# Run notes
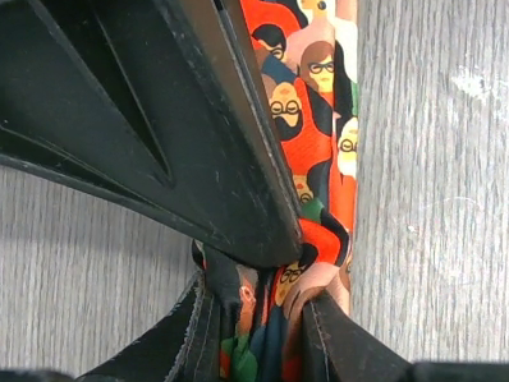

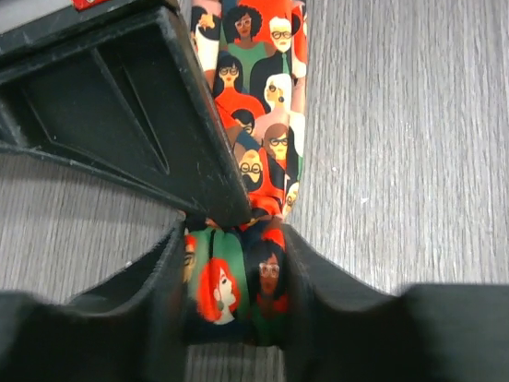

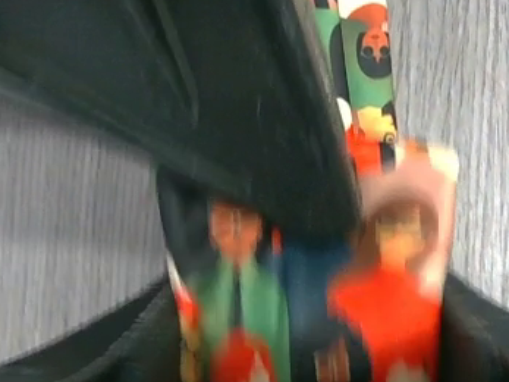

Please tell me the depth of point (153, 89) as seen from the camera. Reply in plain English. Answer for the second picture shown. 11 cm, roughly.
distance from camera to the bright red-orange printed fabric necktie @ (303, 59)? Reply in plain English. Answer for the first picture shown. The bright red-orange printed fabric necktie @ (303, 59) sits about 14 cm away.
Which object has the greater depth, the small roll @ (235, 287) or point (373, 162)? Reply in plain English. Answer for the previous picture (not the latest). Point (373, 162) is further.
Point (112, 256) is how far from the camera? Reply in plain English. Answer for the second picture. Roughly 15 cm from the viewpoint.
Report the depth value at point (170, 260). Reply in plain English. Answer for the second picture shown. About 10 cm from the camera.
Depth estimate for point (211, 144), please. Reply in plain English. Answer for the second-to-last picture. Approximately 12 cm.
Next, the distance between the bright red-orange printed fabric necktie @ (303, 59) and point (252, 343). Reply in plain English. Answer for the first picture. Roughly 8 cm.
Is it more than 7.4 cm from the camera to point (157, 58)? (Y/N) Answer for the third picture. Y
